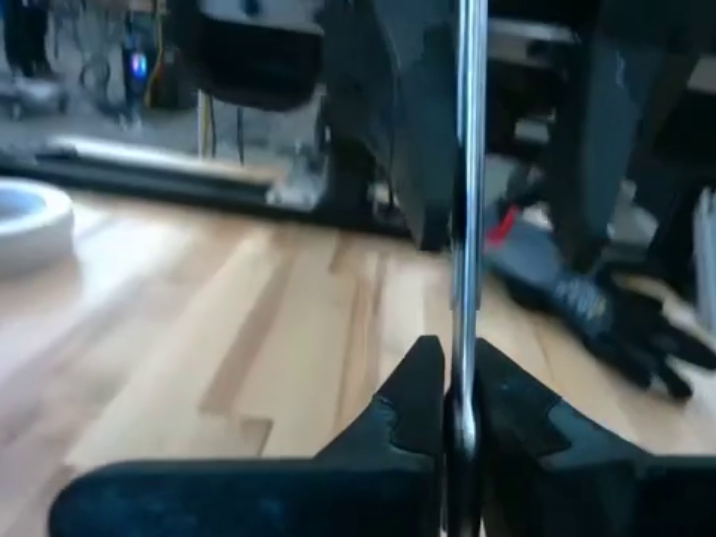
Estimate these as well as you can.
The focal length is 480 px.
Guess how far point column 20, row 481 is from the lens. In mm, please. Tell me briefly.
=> Relative to the camera, point column 20, row 481 sits at a depth of 225 mm.
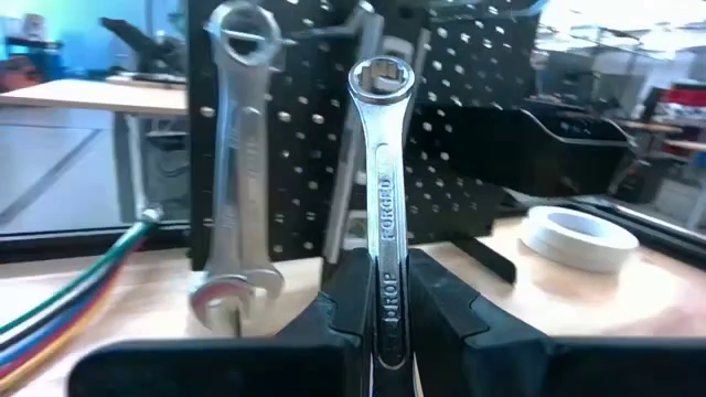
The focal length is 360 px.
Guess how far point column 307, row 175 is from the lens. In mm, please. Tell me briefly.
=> Relative to the camera, point column 307, row 175 sits at a depth of 269 mm.
